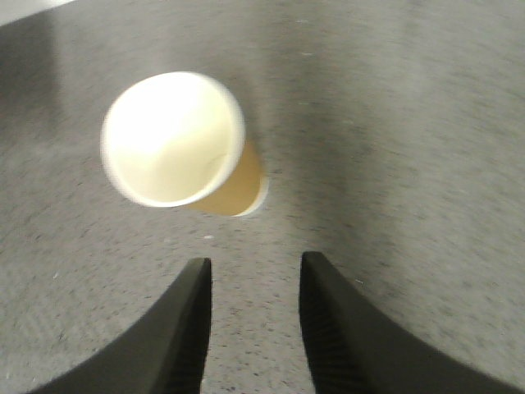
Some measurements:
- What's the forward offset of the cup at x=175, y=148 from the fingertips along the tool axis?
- Around 6.2 inches.
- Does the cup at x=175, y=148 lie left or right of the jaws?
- Left.
